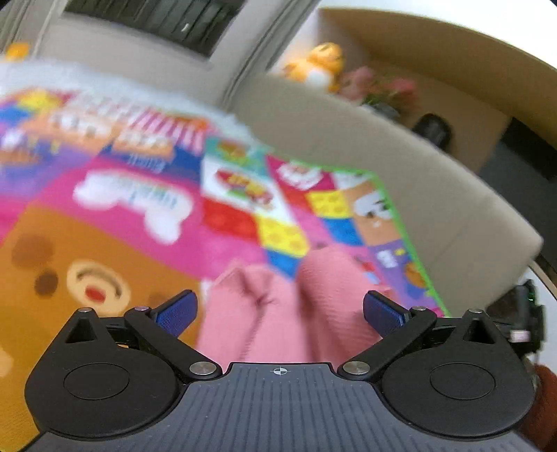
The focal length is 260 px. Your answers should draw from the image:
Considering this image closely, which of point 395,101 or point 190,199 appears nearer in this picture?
point 190,199

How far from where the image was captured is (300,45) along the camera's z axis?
1.227 m

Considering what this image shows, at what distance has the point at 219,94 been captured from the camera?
1920mm

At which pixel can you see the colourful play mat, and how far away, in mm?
(115, 243), 199 mm

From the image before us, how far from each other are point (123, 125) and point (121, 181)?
0.274 meters

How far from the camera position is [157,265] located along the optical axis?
22.2cm

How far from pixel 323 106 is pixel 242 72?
3.990 ft

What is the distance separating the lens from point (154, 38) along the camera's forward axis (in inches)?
54.39

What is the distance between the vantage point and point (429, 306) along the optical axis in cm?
46.7

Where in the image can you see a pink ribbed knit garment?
[292, 313]

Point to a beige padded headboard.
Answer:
(400,181)

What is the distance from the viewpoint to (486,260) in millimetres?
444

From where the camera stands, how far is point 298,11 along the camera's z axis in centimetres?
126.4

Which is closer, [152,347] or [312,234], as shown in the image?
[152,347]

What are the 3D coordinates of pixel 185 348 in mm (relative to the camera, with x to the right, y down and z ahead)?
(-28, 35, 68)

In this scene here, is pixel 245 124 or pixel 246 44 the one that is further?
pixel 246 44

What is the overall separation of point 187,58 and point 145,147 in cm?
174.5

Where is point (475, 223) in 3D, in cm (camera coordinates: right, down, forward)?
(44.7, -1.8, 47.5)

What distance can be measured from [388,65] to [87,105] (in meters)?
1.605

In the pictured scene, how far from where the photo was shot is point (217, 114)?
3.620ft
